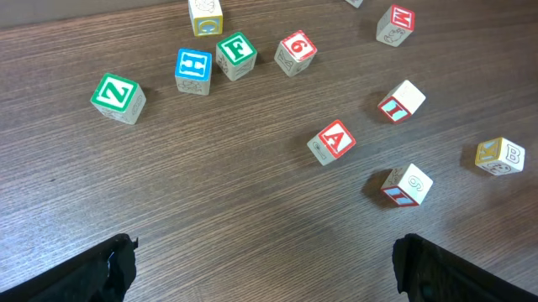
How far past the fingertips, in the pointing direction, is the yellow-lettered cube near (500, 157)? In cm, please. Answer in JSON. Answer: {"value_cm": 19.0}
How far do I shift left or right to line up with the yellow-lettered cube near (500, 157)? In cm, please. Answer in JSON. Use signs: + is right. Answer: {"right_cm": 25.0}
